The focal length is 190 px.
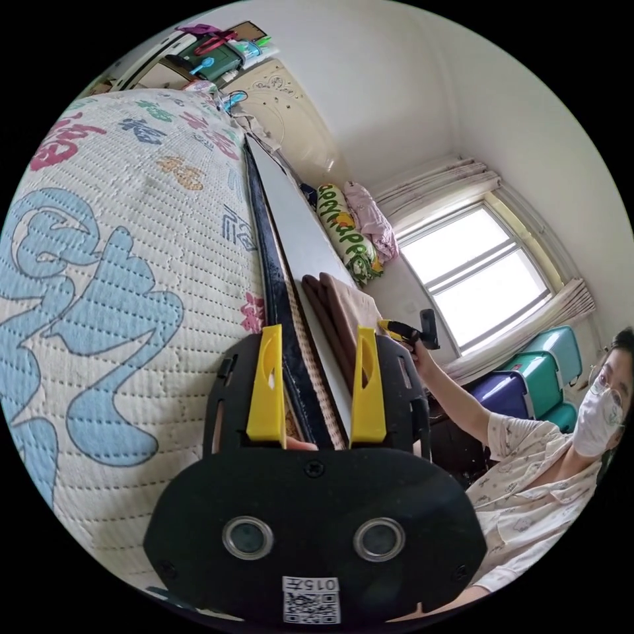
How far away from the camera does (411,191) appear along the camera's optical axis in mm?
2299

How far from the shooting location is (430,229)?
2.441 metres

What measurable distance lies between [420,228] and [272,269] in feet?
10.218

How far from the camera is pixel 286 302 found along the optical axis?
277 mm

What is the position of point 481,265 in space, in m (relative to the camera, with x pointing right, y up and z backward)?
(2.338, 0.819, -1.976)

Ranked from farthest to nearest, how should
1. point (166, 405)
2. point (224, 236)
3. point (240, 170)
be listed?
point (240, 170) > point (224, 236) > point (166, 405)

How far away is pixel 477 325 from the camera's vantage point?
74.85 inches

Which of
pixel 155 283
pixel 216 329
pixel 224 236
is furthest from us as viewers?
pixel 224 236

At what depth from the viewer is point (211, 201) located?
0.222m

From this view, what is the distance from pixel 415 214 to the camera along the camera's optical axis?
2230 mm

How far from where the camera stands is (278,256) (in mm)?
332

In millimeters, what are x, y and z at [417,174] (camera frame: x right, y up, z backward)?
(1665, 2492, -2259)

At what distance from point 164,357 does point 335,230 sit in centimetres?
210.6

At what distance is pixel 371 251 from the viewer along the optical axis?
6.286 ft

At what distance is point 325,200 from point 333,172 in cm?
76.0

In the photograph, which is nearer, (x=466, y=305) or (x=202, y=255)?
(x=202, y=255)

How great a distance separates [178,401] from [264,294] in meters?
0.185

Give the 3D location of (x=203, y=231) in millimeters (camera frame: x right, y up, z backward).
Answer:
(-144, 114, -188)

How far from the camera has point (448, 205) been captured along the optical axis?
6.899 feet

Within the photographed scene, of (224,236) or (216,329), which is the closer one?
(216,329)

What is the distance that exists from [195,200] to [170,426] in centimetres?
26.8

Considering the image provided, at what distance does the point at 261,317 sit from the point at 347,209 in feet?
7.562

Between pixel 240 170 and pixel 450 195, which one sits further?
pixel 450 195
